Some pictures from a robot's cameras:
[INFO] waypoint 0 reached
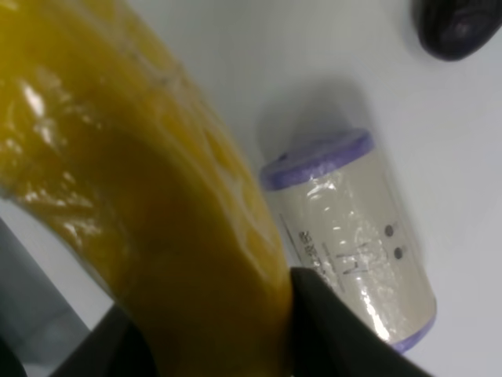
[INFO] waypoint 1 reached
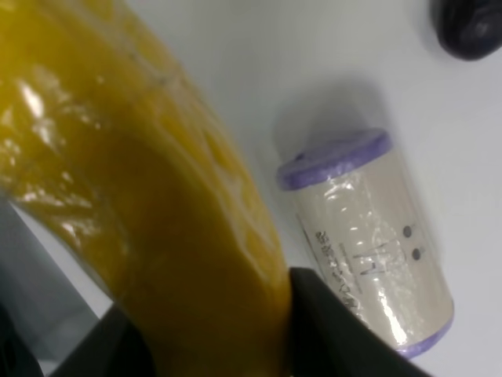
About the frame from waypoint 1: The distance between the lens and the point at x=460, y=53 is 257 mm.
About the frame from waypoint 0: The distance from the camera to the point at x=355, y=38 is 275 mm.
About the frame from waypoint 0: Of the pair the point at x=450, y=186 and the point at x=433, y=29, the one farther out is the point at x=450, y=186.
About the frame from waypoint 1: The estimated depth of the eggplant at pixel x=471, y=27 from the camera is 242 mm.
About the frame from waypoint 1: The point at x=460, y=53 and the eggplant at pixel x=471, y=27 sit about 17 mm from each other.
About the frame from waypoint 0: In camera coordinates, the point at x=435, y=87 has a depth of 278 mm.
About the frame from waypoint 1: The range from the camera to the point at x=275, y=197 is 300 mm.
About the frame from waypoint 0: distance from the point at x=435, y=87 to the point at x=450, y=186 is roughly 60 mm
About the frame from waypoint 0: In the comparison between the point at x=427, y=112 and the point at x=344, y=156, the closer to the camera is the point at x=344, y=156.
